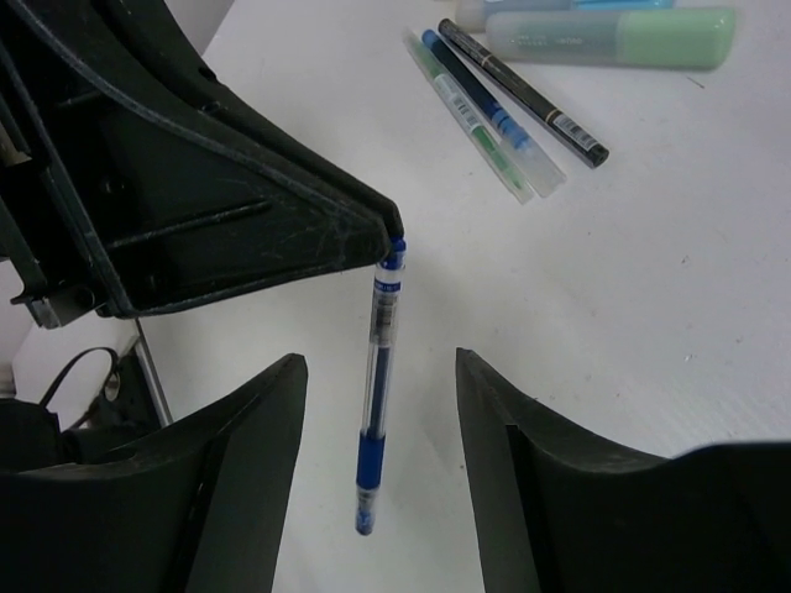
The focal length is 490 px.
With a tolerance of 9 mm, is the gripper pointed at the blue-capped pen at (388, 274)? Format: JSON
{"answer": false}
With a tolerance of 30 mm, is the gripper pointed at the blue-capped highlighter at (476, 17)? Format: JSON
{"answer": false}
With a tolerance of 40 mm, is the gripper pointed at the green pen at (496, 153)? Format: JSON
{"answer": false}
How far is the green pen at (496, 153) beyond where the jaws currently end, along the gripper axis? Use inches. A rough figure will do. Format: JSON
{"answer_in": 6}
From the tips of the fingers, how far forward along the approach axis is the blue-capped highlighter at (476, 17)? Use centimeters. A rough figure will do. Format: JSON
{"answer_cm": 22}
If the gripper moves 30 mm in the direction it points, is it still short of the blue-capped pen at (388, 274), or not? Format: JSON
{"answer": false}
